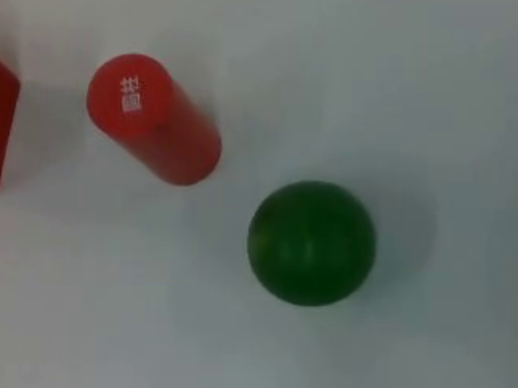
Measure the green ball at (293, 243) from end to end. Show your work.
Actual size ≈ 4.3 cm
Edges: (247, 243), (374, 243)
Size in the image = 374 - 247 = 127 px
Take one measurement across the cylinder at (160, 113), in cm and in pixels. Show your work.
Actual size ≈ 2.7 cm
Edges: (126, 148), (183, 92)
Size in the image = √((183 - 126)² + (148 - 92)²) = 80 px
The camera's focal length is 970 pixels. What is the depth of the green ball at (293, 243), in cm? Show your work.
Distance from the camera = focal length · actual size / size in the image = 970 · 4.3 / 127 = 32.8 cm
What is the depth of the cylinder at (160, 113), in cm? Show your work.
Distance from the camera = focal length · actual size / size in the image = 970 · 2.7 / 80 = 32.7 cm
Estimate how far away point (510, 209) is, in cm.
35.1
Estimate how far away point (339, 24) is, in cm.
37.5
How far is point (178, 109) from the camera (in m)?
0.323
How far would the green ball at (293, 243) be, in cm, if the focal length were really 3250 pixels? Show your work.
Distance from the camera = focal length · actual size / size in the image = 3250 · 4.3 / 127 = 110.0 cm
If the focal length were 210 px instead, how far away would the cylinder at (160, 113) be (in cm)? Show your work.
Distance from the camera = focal length · actual size / size in the image = 210 · 2.7 / 80 = 7.1 cm
